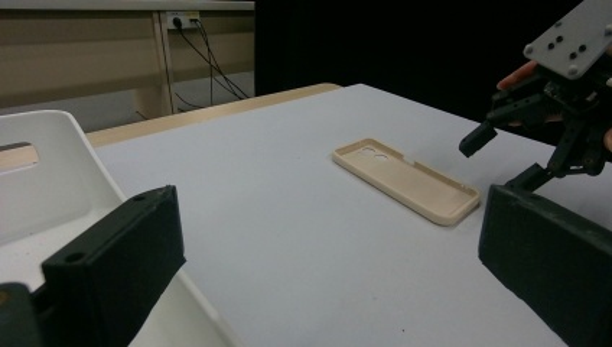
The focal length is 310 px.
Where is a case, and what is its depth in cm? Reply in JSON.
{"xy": [409, 178], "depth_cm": 38.3}
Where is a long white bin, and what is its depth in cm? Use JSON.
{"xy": [44, 188], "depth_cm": 25.3}
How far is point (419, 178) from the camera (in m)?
0.39
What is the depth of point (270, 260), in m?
0.25
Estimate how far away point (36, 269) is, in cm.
22.8
